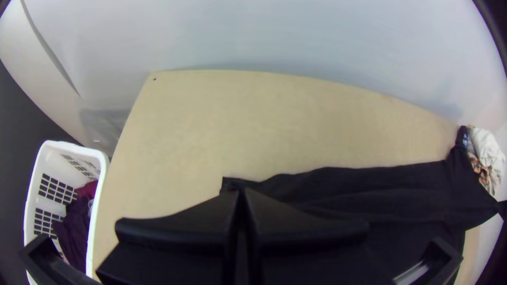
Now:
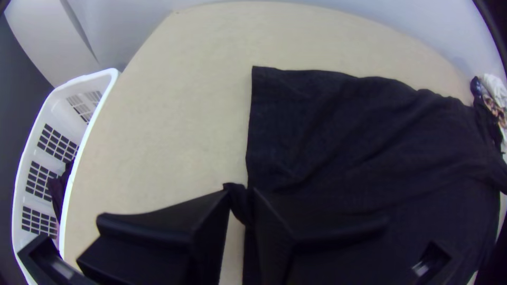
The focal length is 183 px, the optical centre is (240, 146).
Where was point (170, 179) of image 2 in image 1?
hidden
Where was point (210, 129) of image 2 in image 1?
hidden
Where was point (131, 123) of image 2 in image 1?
hidden
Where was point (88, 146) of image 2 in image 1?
[98, 236]
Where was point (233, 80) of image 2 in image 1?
hidden
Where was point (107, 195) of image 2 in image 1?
hidden
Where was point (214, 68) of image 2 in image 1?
[188, 191]
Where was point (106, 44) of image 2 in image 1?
[91, 91]
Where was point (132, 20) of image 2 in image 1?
[113, 75]
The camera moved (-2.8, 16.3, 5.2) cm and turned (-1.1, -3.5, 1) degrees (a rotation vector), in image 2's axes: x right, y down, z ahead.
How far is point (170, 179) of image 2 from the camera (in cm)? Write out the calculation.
Same point in image 1: hidden, so can't triangulate
Estimated depth ≈ 15.9 cm
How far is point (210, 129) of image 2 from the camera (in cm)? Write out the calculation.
Same point in image 1: hidden, so can't triangulate
Estimated depth ≈ 17.7 cm
